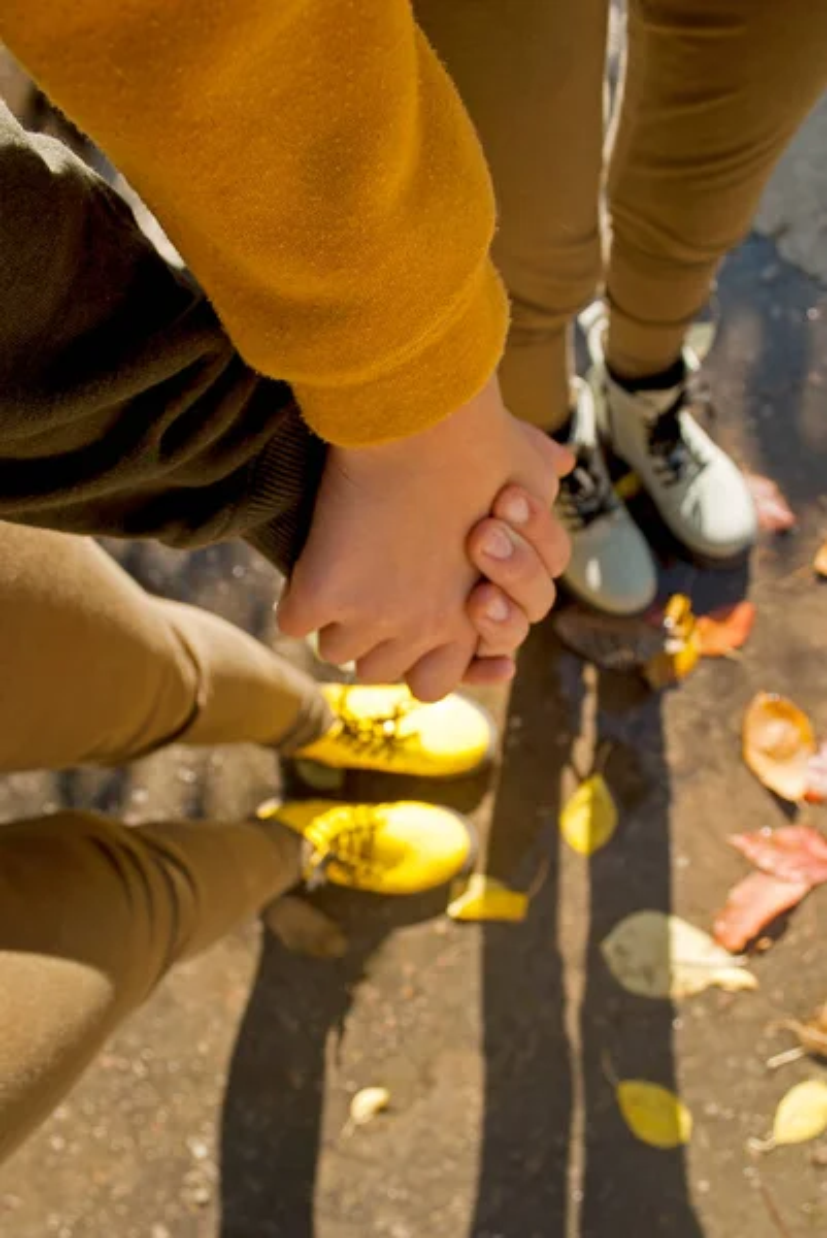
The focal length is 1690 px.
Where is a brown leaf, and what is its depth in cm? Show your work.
Position in the image: (778, 745)
Endpoints: (764, 692), (792, 801)
Apparent span = √((792 − 764)² + (801 − 692)²) = 113 px
Actual span ≈ 9.0 cm
Depth = focal length × actual span / apparent span = 1690 × 9.0 / 113 = 134.6 cm
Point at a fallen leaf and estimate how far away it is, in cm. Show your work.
Position in the image: (669, 958)
Endpoints: (601, 943), (755, 979)
Apparent span = √((755 − 601)² + (979 − 943)²) = 158 px
Actual span ≈ 12.1 cm
Depth = focal length × actual span / apparent span = 1690 × 12.1 / 158 = 129.4 cm
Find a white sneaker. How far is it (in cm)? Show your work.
Position in the image: (673, 457)
Endpoints: (582, 316), (741, 554)
Apparent span = √((741 − 582)² + (554 − 316)²) = 286 px
Actual span ≈ 23.4 cm
Depth = focal length × actual span / apparent span = 1690 × 23.4 / 286 = 138.3 cm
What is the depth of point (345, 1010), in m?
1.32
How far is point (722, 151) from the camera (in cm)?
105.1
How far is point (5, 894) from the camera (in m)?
0.95
